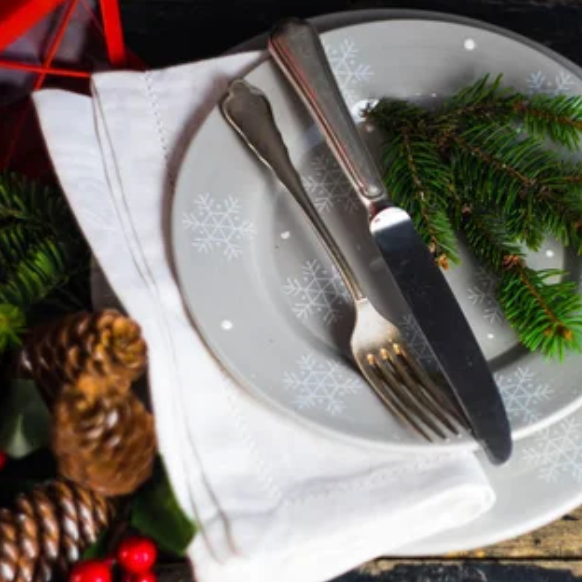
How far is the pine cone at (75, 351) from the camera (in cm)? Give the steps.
Opposite edges: (20, 373), (145, 340)
Physical span parallel to the image plane ≈ 6.7 cm
Span in the image = √((145 − 20)² + (373 − 340)²) = 129 px
Focal length ≈ 1030 px
Distance from the camera = focal length × physical span / span in the image = 1030 × 6.7 / 129 = 53.5 cm
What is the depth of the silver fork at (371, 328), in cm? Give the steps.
Opposite edges: (227, 86), (446, 441)
Physical span parallel to the image plane ≈ 24.7 cm
Span in the image = √((446 − 227)² + (441 − 86)²) = 417 px
Distance from the camera = focal length × physical span / span in the image = 1030 × 24.7 / 417 = 61.0 cm
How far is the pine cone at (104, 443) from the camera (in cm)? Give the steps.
Opposite edges: (106, 375), (106, 497)
Physical span parallel to the image plane ≈ 6.2 cm
Span in the image = 497 − 375 = 122 px
Distance from the camera = focal length × physical span / span in the image = 1030 × 6.2 / 122 = 52.3 cm
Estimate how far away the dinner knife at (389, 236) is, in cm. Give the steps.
Opposite edges: (282, 23), (509, 454)
Physical span parallel to the image plane ≈ 29.1 cm
Span in the image = √((509 − 282)² + (454 − 23)²) = 487 px
Distance from the camera = focal length × physical span / span in the image = 1030 × 29.1 / 487 = 61.5 cm
